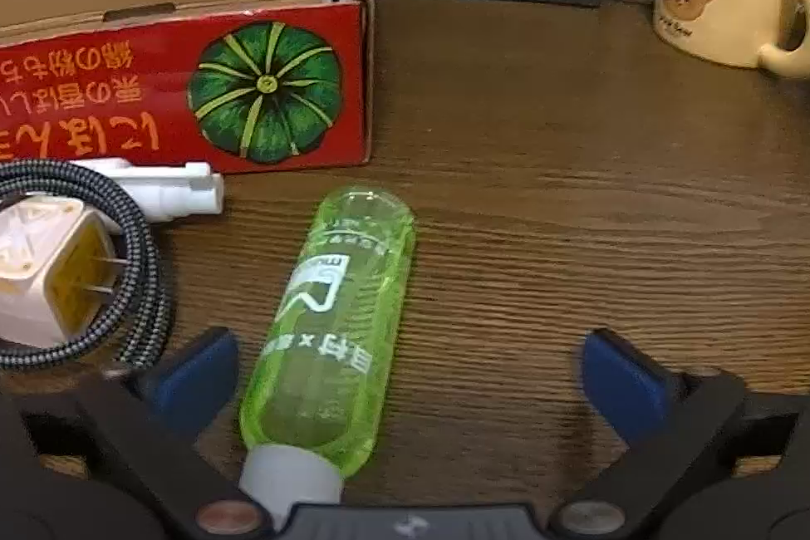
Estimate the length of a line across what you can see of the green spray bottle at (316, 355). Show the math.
True span ≈ 3.1 cm
Edge pixels: (264, 344), (389, 371)
Apparent span = √((389 - 264)² + (371 - 344)²) = 128 px
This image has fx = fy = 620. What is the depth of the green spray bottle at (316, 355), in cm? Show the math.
Depth = focal length · true span / apparent span = 620 · 3.1 / 128 = 15.0 cm
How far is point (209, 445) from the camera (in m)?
0.147
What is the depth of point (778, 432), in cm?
7.6
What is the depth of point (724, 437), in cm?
7.2
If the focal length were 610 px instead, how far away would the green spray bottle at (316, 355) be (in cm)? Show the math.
Depth = focal length · true span / apparent span = 610 · 3.1 / 128 = 14.8 cm
